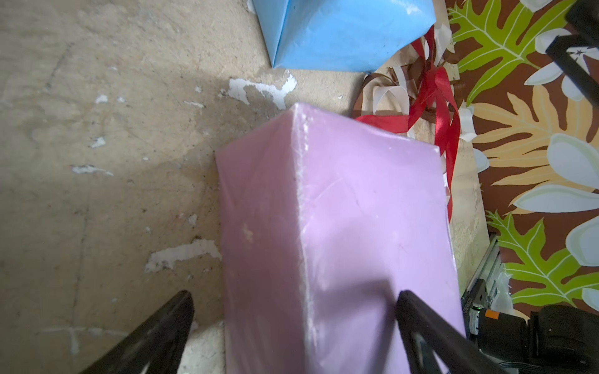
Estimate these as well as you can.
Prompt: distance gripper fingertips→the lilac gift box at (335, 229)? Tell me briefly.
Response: The gap is 4.1 cm.

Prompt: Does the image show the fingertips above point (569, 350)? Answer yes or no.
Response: Yes.

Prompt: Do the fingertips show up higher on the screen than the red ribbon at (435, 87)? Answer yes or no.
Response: No.

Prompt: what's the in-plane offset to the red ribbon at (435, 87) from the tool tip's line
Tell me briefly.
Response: Jog 19.0 cm to the right and 7.0 cm up.

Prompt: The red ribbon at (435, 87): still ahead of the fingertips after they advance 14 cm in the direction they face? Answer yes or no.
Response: Yes.

